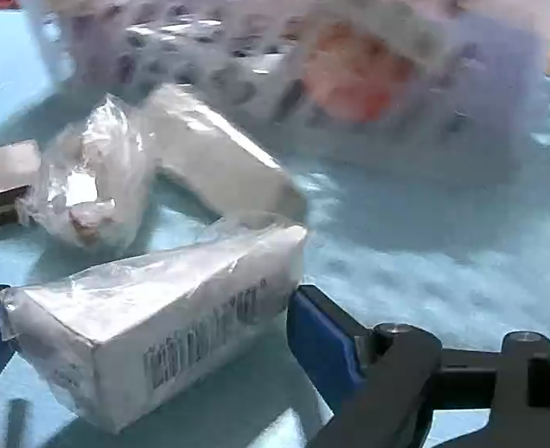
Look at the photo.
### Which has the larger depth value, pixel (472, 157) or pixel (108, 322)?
pixel (472, 157)

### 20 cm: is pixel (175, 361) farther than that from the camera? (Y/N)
N

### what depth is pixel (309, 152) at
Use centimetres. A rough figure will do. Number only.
25

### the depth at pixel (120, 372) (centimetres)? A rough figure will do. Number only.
11

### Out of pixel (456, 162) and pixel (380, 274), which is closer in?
pixel (380, 274)

